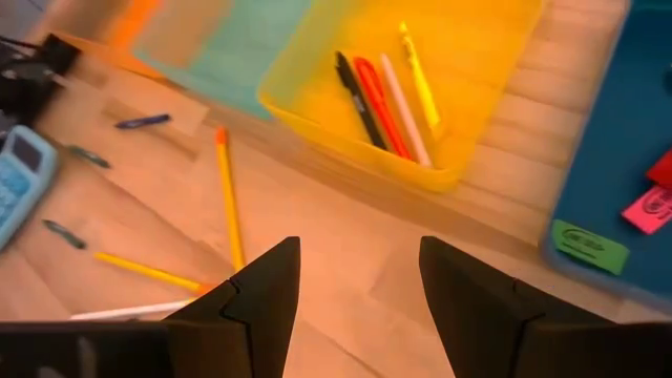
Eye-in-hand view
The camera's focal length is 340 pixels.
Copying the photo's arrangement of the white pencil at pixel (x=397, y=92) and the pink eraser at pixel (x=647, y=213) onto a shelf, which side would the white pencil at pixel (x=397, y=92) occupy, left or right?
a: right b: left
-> b
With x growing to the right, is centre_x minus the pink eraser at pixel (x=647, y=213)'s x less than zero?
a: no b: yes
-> b
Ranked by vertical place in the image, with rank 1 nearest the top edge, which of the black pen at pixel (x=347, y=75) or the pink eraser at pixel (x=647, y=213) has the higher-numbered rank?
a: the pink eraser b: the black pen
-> a
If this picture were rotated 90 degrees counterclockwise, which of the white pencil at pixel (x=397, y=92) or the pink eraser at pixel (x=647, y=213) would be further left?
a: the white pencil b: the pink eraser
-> a
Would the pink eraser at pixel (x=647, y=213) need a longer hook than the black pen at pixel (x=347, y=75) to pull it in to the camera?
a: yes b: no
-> b
